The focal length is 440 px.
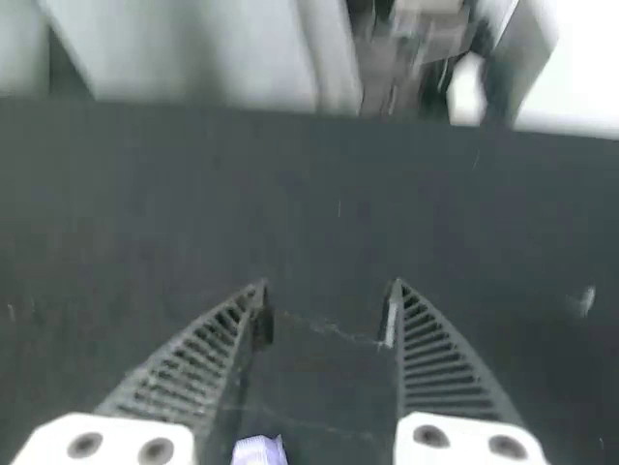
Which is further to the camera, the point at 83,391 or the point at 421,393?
the point at 83,391

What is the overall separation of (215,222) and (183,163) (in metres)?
0.061

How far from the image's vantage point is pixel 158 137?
36.7cm

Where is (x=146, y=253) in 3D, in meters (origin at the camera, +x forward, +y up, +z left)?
(0.324, -0.019, 0.116)

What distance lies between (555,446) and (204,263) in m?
0.251

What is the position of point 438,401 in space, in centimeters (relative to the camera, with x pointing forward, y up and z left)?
(9.4, -3.7, -2.9)

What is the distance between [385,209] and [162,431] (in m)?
0.273

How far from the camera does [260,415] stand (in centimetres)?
27.5

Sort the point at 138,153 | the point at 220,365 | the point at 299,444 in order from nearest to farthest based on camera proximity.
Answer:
1. the point at 220,365
2. the point at 299,444
3. the point at 138,153

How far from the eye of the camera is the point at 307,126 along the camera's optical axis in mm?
364

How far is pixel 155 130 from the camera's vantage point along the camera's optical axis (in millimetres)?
370

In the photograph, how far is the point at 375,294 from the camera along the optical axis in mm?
303

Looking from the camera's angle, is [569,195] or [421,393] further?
[569,195]

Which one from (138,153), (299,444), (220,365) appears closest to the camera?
(220,365)

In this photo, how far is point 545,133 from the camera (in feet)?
1.154

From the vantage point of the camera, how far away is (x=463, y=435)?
81mm

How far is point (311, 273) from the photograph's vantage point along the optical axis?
1.021ft

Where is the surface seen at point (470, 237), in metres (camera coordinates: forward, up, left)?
(0.318, -0.008, -0.121)

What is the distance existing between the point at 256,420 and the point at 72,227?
20.0 cm

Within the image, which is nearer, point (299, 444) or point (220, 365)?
point (220, 365)

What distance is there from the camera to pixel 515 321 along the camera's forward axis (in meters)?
0.292

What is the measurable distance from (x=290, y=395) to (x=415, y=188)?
17.5 cm

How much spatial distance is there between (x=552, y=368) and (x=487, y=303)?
0.054 m
